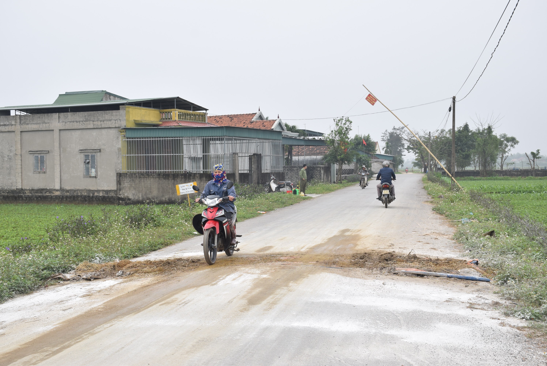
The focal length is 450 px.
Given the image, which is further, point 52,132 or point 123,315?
point 52,132

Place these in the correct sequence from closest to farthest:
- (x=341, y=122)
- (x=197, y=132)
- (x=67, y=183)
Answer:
(x=197, y=132) < (x=67, y=183) < (x=341, y=122)

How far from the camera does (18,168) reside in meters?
28.6

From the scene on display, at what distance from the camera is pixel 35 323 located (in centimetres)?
512

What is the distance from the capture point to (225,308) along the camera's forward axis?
5199 millimetres

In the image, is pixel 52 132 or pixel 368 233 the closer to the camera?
pixel 368 233

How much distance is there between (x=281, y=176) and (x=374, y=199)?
9.61 m

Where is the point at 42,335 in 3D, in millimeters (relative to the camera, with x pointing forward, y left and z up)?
(4664, 2399, -1584)

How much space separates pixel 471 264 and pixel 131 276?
5.52m

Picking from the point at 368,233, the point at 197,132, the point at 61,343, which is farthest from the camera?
the point at 197,132

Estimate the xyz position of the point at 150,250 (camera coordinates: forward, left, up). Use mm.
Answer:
(9938, 2735, -1488)

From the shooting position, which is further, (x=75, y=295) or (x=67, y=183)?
(x=67, y=183)

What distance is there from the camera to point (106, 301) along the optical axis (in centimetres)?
584

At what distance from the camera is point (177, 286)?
6324mm

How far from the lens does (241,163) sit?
79.7 ft

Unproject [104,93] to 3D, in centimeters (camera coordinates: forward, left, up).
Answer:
(3142, 1184, 625)

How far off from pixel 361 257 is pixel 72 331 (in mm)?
4934

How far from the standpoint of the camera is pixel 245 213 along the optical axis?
1614 centimetres

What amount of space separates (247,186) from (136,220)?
32.6 feet

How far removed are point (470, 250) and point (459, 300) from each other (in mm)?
3540

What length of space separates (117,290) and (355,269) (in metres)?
3.62

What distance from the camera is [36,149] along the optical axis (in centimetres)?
2823

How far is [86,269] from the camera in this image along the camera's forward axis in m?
7.84
